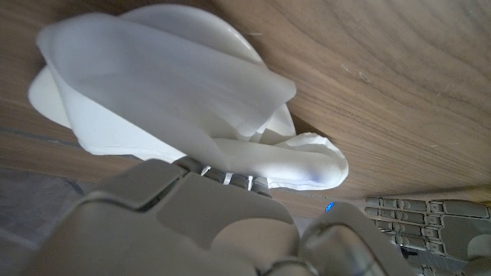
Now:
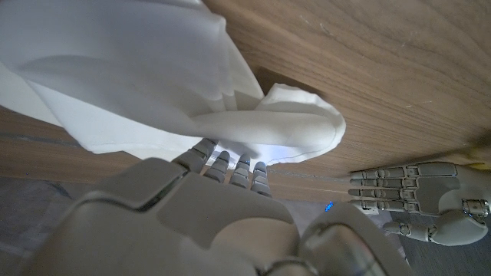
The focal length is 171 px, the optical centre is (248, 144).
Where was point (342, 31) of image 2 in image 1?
[380, 79]
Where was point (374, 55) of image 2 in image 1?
[406, 101]
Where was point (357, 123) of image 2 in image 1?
[378, 155]
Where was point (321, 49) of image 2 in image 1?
[355, 92]
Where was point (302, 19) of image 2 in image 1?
[343, 67]
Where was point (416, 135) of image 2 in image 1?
[436, 171]
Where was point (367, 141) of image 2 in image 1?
[385, 172]
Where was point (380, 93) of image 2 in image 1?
[406, 133]
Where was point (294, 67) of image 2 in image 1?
[326, 104]
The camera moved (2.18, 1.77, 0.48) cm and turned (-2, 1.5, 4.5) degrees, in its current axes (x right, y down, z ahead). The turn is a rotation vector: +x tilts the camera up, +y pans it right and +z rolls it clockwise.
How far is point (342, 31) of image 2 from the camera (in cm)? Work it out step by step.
Same point in image 1: (380, 79)
Lens distortion: small, but non-square pixels can throw off triangulation
Depth by eye ≈ 11.6 cm
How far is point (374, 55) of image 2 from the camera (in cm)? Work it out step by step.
Same point in image 1: (406, 101)
Lens distortion: small, but non-square pixels can throw off triangulation
Depth by eye ≈ 13.3 cm
